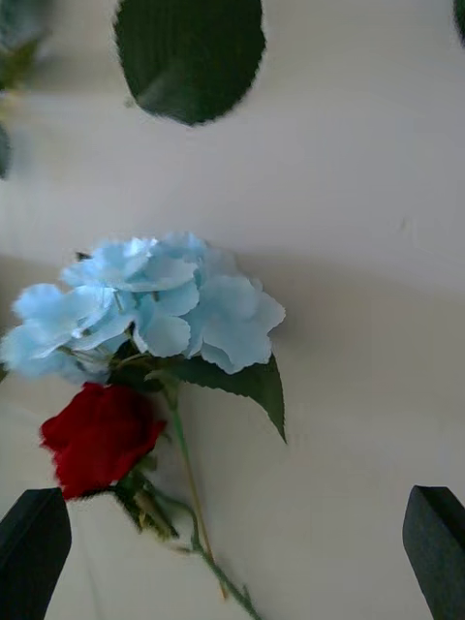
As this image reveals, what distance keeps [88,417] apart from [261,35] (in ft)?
0.863

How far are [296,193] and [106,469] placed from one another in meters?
0.213

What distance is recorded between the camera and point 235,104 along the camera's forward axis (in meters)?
0.246

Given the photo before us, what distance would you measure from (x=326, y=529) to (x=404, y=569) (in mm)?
55

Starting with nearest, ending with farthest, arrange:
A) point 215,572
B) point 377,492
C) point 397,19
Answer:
point 397,19
point 377,492
point 215,572

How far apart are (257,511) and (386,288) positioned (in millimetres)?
184

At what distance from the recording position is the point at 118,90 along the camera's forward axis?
0.265 m

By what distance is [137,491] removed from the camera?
257mm

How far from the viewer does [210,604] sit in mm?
298

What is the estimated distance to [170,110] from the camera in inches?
9.95

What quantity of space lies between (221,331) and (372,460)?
140mm

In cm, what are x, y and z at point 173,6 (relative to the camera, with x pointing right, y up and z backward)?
(-3.1, 17.8, -21.9)

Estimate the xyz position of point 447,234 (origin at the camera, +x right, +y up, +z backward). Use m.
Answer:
(0.130, 0.046, -0.224)

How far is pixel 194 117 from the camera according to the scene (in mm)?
251

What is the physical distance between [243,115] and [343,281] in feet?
0.411

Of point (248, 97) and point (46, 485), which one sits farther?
point (46, 485)

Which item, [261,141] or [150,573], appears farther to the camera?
[150,573]

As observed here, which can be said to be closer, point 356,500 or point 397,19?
point 397,19

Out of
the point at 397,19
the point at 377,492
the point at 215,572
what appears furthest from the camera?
the point at 215,572

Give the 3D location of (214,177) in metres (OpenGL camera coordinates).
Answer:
(-0.009, 0.090, -0.256)

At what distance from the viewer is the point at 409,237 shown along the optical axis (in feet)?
0.754

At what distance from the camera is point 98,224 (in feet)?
0.926

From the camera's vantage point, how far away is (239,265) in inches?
10.17
